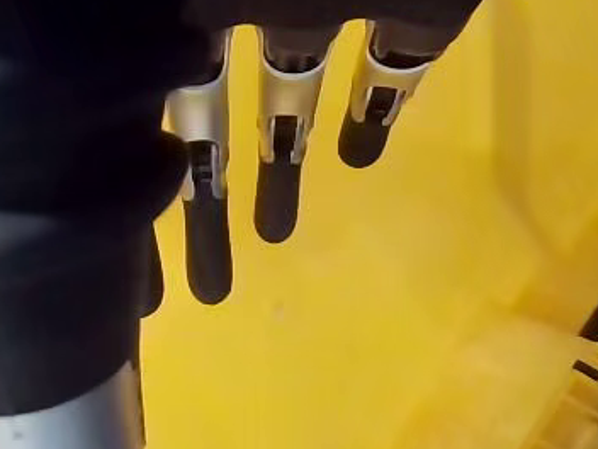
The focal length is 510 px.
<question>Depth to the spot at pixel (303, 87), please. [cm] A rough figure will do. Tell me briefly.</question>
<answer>The spot at pixel (303, 87) sits about 13 cm away.</answer>
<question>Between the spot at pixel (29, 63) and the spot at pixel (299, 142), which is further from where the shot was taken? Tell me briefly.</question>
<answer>The spot at pixel (299, 142) is deeper.</answer>
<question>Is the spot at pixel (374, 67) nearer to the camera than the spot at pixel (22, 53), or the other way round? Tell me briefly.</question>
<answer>The closer one is the spot at pixel (22, 53).</answer>
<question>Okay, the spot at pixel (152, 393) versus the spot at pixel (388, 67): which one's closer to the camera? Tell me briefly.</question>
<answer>The spot at pixel (388, 67), I think.</answer>
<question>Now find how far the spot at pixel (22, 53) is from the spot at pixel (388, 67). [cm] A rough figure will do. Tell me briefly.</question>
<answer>Approximately 10 cm.</answer>
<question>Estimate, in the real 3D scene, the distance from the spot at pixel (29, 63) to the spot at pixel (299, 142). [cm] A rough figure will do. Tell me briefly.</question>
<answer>Somewhere around 12 cm.</answer>
